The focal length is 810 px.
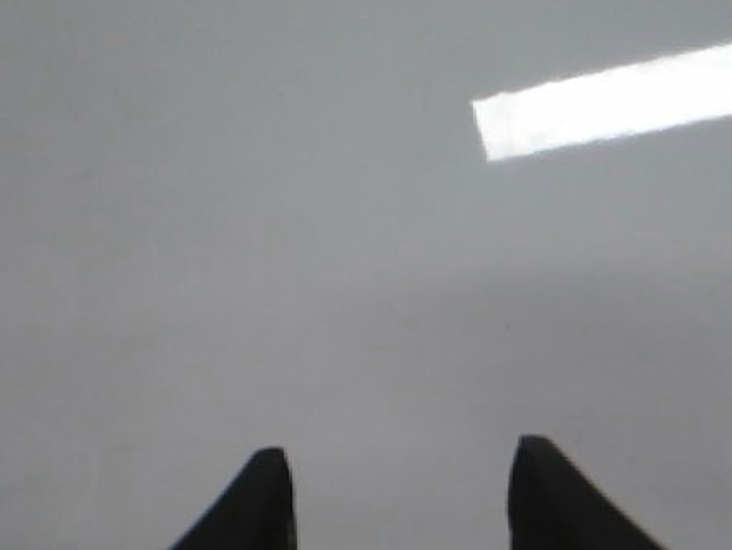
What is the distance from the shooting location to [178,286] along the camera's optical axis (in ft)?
1.11

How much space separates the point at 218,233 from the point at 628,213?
0.16 meters

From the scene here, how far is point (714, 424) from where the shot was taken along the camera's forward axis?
0.877ft

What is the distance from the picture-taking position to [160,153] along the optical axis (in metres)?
0.35

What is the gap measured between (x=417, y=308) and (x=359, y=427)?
5.0 centimetres

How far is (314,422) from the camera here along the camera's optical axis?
0.31 meters

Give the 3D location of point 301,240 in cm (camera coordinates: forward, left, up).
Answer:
(31.9, 2.5, 1.4)

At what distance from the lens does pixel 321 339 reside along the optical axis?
0.31 metres

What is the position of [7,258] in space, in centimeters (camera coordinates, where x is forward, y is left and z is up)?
(37.6, 16.1, 0.7)

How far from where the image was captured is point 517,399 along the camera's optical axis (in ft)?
0.93

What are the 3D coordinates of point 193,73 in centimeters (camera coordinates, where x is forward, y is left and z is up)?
(35.1, 7.3, 8.5)

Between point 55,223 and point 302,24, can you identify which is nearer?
point 302,24

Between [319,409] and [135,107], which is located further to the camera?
[135,107]

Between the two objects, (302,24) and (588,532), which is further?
(302,24)

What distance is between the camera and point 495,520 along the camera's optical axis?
0.937ft

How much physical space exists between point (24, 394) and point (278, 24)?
192 mm

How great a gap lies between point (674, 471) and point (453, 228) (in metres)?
0.11

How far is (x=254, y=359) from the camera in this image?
0.32m

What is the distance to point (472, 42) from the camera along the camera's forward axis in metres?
0.30

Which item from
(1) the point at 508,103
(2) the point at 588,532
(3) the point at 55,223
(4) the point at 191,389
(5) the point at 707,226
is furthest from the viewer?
(3) the point at 55,223

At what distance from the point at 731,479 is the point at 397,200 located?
15.1 cm

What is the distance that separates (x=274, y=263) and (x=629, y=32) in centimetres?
15.7

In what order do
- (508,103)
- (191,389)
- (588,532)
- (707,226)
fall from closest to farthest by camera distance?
(588,532) → (707,226) → (508,103) → (191,389)
